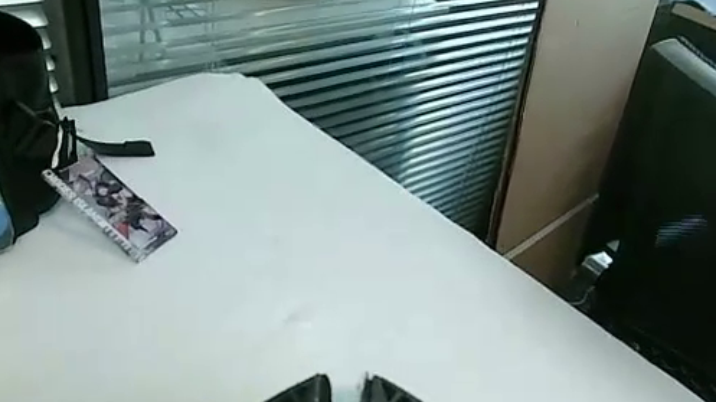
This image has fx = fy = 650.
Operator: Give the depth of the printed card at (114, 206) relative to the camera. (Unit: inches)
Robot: 20.2in
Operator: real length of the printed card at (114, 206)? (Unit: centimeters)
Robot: 9.4cm
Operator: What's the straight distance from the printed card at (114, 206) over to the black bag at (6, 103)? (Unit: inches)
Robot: 4.0in
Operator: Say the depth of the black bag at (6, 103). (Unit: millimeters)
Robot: 453mm
